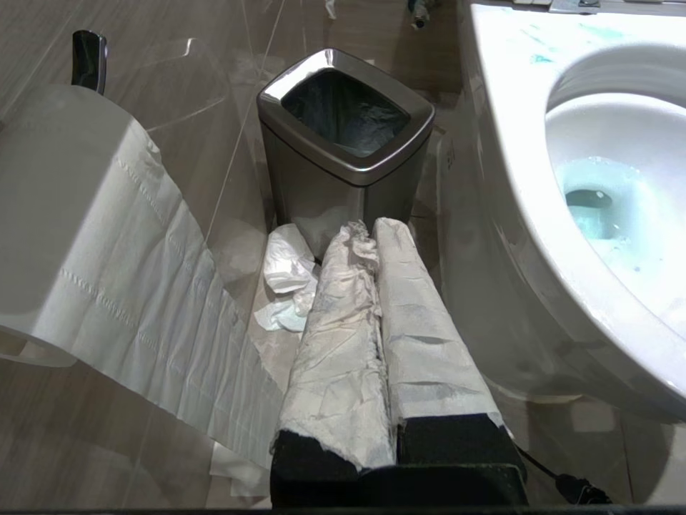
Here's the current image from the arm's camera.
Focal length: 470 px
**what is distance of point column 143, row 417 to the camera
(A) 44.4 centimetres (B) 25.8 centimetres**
A

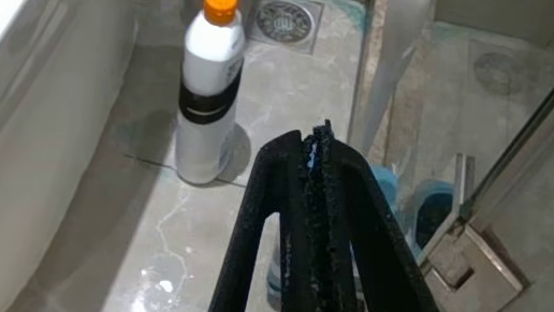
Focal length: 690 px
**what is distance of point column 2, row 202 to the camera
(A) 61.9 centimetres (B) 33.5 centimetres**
A

